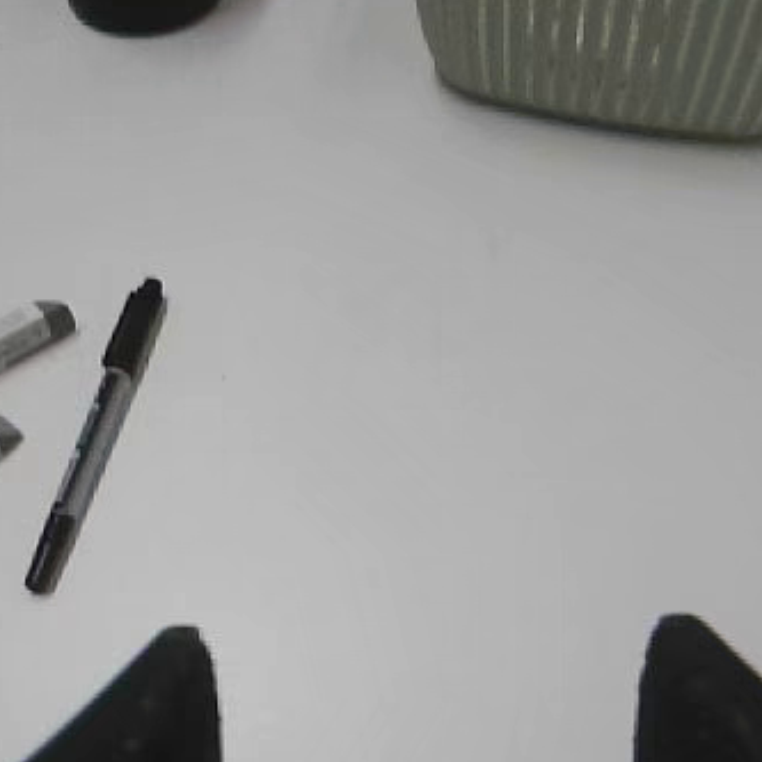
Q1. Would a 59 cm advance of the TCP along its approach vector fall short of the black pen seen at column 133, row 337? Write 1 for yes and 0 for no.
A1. 0

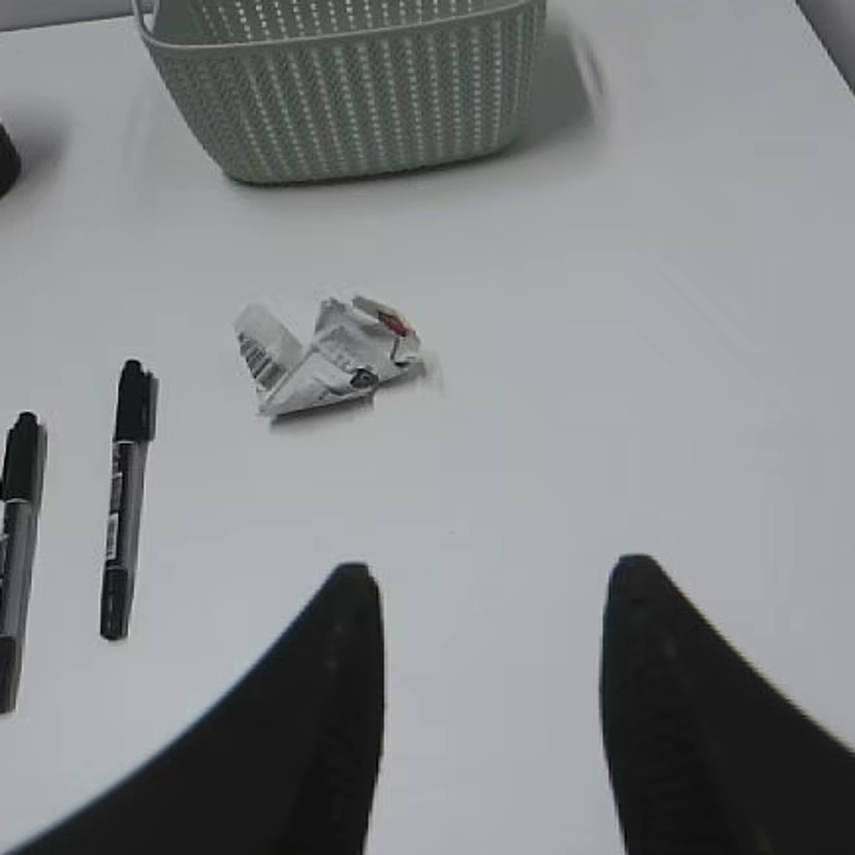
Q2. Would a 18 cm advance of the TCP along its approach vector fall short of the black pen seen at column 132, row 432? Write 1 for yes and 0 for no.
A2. 1

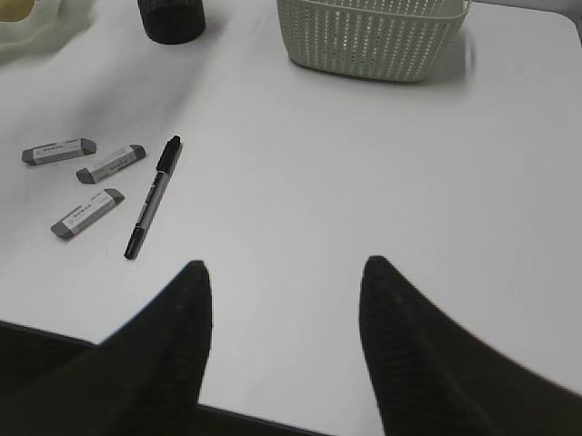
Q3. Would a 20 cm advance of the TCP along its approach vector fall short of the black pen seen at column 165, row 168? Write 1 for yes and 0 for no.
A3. 1

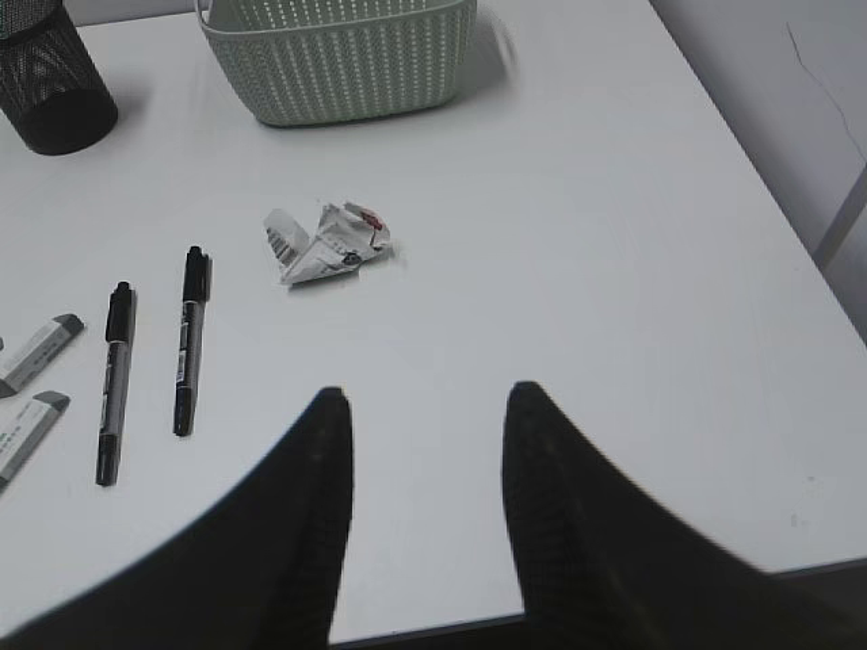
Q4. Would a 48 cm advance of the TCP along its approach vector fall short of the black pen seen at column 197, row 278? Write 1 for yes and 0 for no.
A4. 0

